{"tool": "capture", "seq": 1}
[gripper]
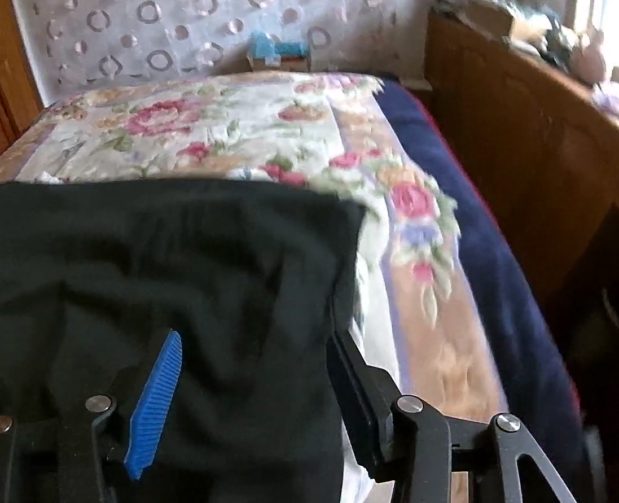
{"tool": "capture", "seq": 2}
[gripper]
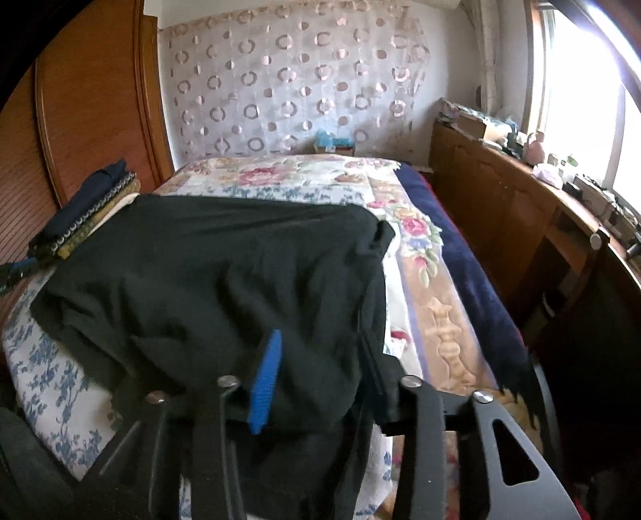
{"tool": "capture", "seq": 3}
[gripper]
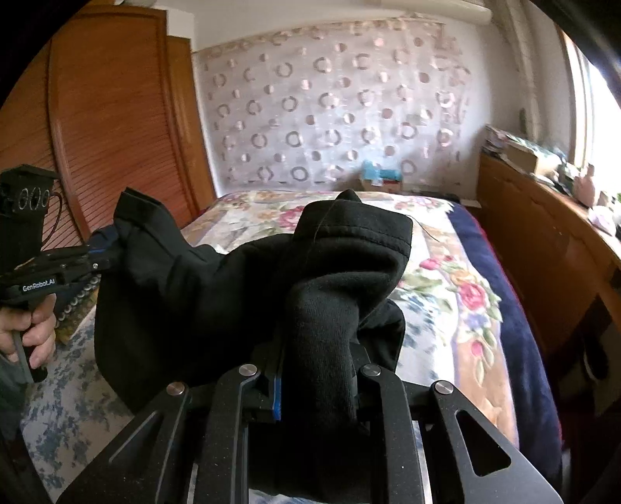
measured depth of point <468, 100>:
120.9 centimeters
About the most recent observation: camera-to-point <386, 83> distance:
126.2 centimeters
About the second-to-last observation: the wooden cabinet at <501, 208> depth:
117.0 centimeters
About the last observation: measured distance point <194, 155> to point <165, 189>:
30.8 centimeters
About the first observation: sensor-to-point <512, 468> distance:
5.5 centimeters
